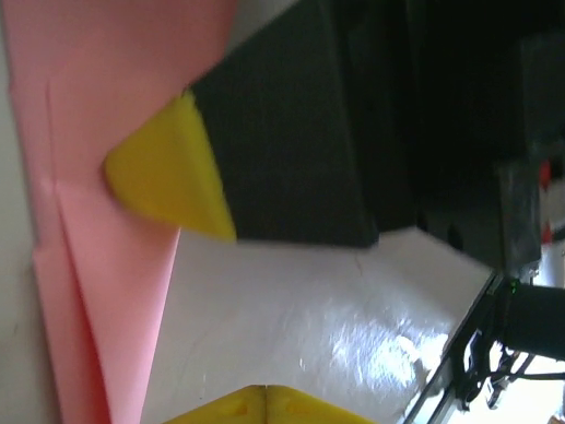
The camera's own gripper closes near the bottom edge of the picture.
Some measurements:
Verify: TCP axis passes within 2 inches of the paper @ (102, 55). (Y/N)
N
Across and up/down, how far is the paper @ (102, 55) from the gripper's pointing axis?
left 0.045 meters; up 0.069 meters
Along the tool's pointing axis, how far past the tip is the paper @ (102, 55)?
0.059 meters
